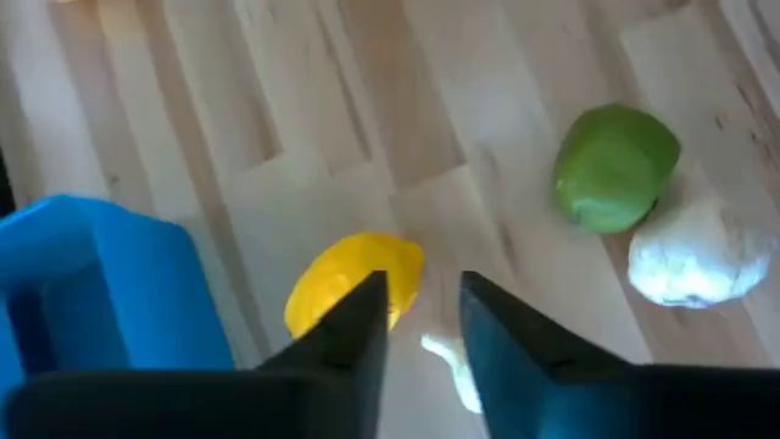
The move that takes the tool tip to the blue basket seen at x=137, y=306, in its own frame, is 11.9 centimetres to the left, 3.5 centimetres down and 4.7 centimetres forward.
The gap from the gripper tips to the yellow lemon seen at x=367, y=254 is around 6.0 centimetres.
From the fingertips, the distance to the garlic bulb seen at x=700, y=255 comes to 10.3 centimetres.
